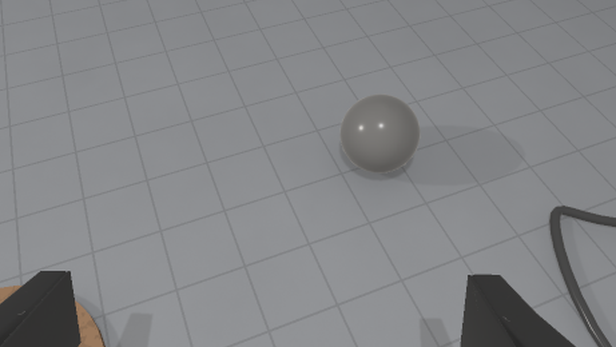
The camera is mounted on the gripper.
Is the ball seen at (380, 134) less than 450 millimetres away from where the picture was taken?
yes
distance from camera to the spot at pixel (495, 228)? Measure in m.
approximately 0.247 metres
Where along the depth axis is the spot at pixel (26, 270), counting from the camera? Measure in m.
approximately 0.222 metres
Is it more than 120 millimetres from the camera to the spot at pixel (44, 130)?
yes
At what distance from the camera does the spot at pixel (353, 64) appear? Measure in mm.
approximately 313 millimetres
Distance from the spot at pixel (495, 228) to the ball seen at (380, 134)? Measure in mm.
approximately 74 millimetres
